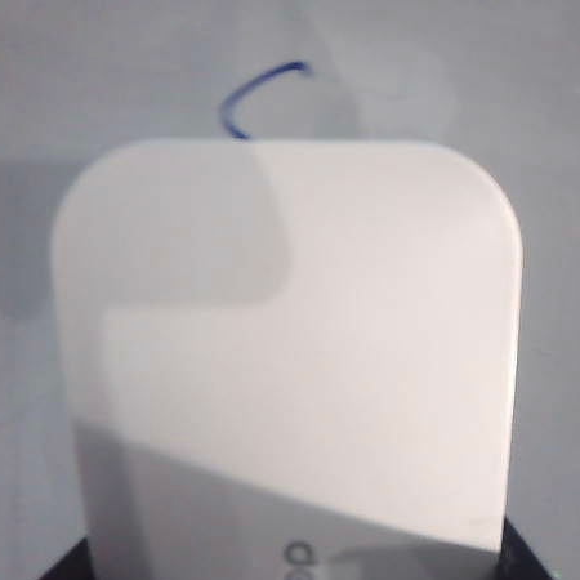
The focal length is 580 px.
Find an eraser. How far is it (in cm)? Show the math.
Pixel: (293, 362)
Endpoints: (66, 378), (514, 378)
Span in pixels = 514 - 66 = 448 px
True span ≈ 6.5 cm
Depth = focal length * true span / span in pixels = 580 * 6.5 / 448 = 8.4 cm
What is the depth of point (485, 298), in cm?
8.6
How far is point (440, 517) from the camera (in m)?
0.091
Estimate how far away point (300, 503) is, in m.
0.091
